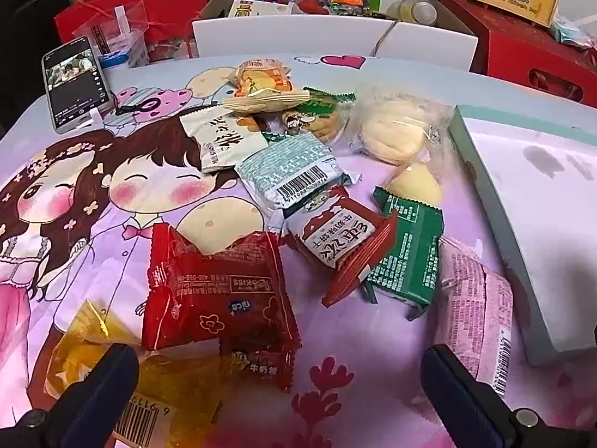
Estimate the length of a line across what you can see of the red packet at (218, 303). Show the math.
Real size ≈ 7.9 cm
Edge pixels: (148, 296), (292, 311)
Size in pixels = √((292 - 148)² + (311 - 296)²) = 145 px
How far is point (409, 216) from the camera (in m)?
0.199
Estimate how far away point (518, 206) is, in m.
0.225
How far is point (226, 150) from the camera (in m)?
0.247
